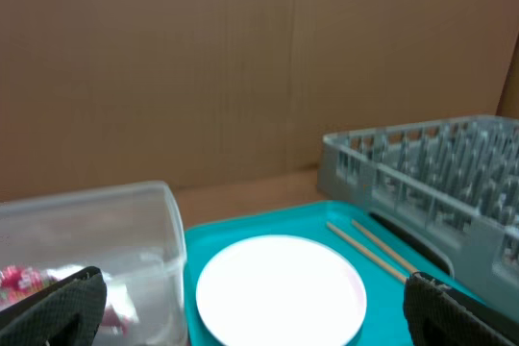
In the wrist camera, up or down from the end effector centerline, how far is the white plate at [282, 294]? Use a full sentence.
The gripper's vertical error to the white plate at [282, 294], expressed in its own frame, is 214 mm down.
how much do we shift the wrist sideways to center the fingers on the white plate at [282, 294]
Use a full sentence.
The left-right offset of the white plate at [282, 294] with respect to the end effector is 30 mm right.
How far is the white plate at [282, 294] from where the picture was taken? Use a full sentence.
The white plate at [282, 294] is at a depth of 363 mm.
